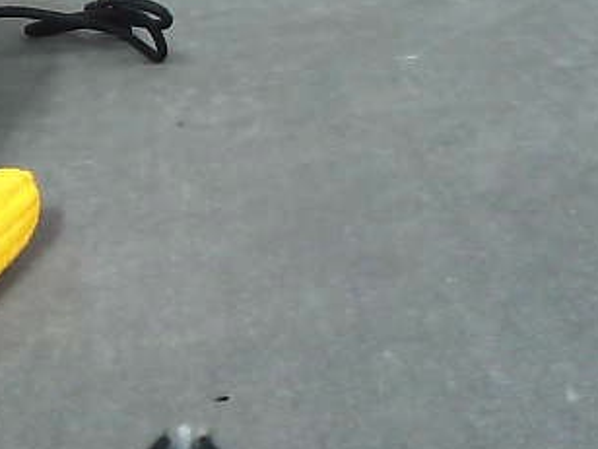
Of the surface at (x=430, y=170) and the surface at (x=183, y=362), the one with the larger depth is the surface at (x=430, y=170).
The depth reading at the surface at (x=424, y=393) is 318 millimeters.
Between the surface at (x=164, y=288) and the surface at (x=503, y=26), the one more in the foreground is the surface at (x=164, y=288).
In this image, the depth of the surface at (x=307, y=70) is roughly 593 millimeters.
